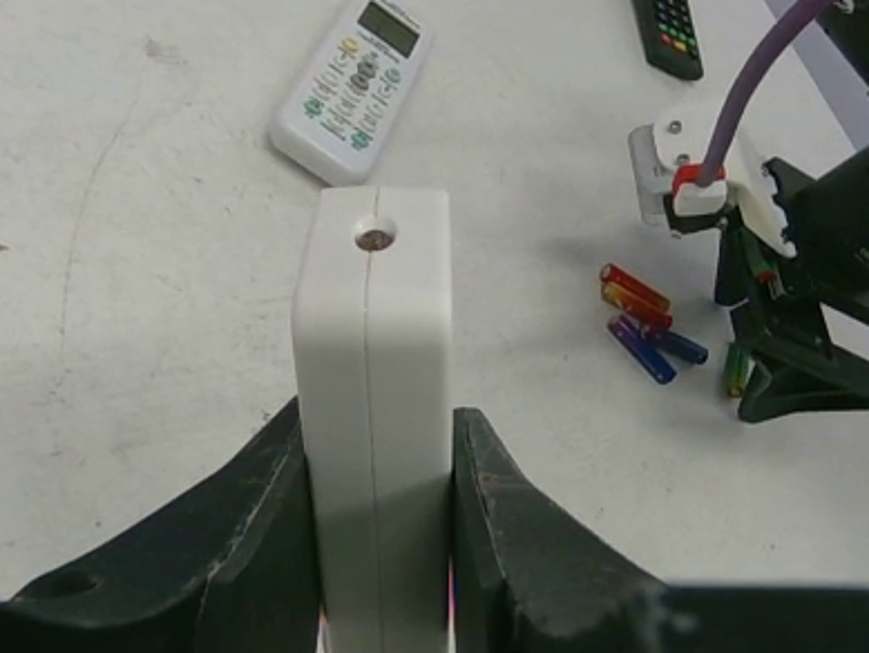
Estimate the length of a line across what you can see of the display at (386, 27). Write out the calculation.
Actual size ≈ 2.9 cm
Opposite edges: (365, 12), (412, 46)
Size in the image = sqrt((412 - 365)^2 + (46 - 12)^2) = 58 px
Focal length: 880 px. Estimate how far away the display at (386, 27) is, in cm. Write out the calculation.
Distance = focal length * actual size / size in the image = 880 * 2.9 / 58 = 44.0 cm
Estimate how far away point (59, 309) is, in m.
0.30
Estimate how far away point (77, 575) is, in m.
0.08
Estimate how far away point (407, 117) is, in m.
0.45
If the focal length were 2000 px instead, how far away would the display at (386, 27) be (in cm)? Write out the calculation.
Distance = focal length * actual size / size in the image = 2000 * 2.9 / 58 = 100.0 cm
